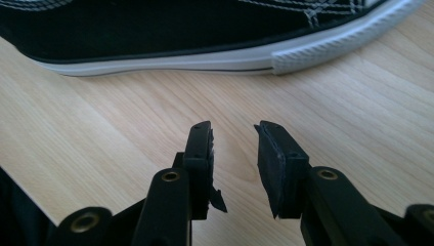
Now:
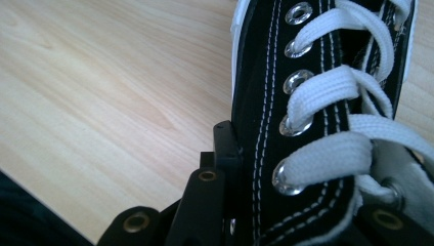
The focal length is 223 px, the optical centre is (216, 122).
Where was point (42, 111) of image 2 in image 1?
out of view
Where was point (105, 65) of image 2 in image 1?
out of view
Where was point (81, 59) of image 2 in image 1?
out of view
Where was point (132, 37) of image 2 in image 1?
out of view
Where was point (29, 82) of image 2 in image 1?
out of view
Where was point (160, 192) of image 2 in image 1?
[70, 105]
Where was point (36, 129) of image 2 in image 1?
out of view
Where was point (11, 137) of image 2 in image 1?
out of view
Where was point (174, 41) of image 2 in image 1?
out of view
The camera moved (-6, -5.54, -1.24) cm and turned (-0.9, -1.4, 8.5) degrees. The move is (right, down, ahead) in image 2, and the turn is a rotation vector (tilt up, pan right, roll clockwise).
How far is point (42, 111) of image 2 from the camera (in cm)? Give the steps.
In image 1: out of view, so can't triangulate
Estimated depth ≈ 20.5 cm
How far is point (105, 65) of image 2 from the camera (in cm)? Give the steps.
In image 1: out of view, so can't triangulate
Estimated depth ≈ 19.5 cm
